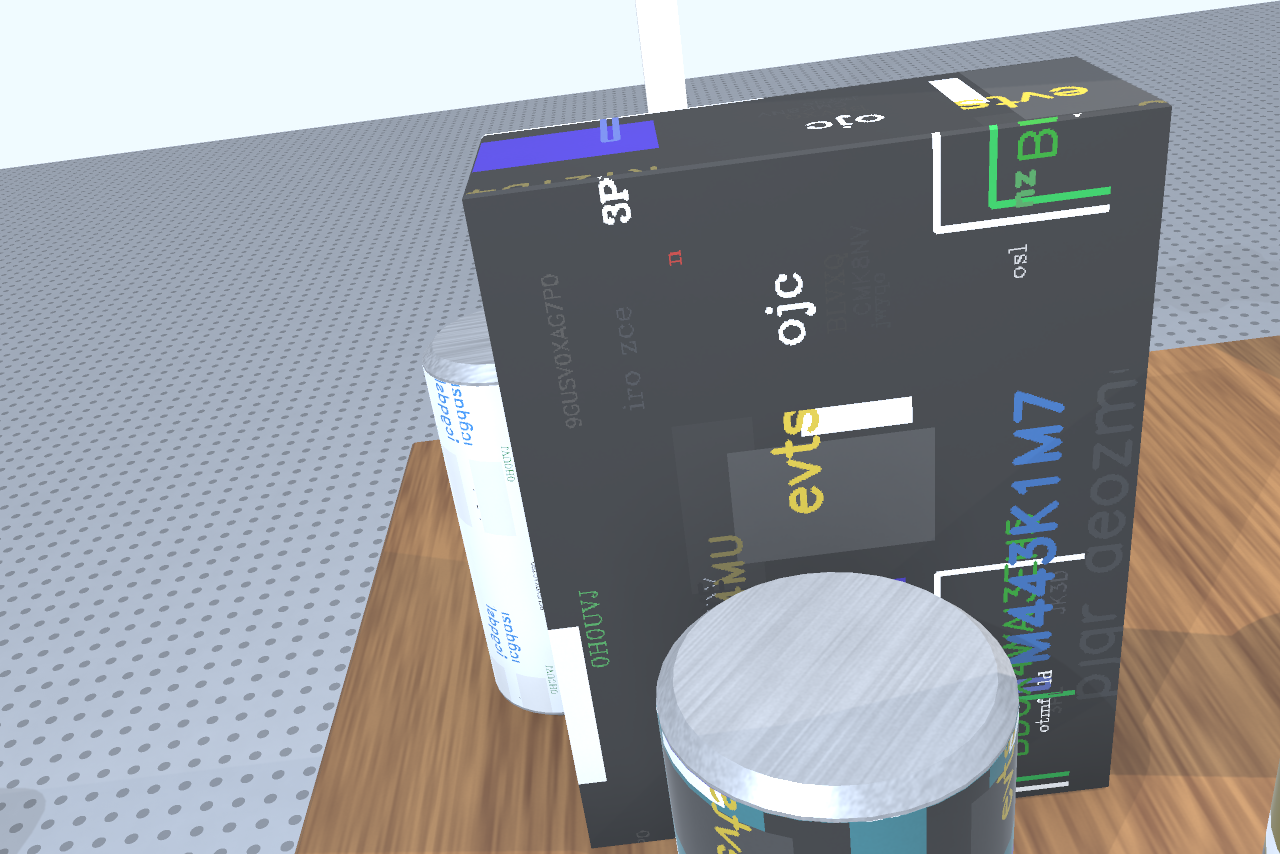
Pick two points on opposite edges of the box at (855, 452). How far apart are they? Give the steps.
Physical size ~ 15.3 cm
Edges: (521, 497), (1142, 415)
Size in pixels = sqrt((1142 - 521)**2 + (497 - 415)**2) = 626 px
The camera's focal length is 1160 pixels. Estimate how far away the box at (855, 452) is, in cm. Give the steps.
Depth = focal length * physical size / size in pixels = 1160 * 15.3 / 626 = 28.4 cm
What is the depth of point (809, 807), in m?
0.212
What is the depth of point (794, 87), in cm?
434.9
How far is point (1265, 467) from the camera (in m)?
0.480
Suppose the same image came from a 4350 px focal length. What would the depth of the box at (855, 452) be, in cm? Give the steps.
Depth = focal length * physical size / size in pixels = 4350 * 15.3 / 626 = 106.3 cm
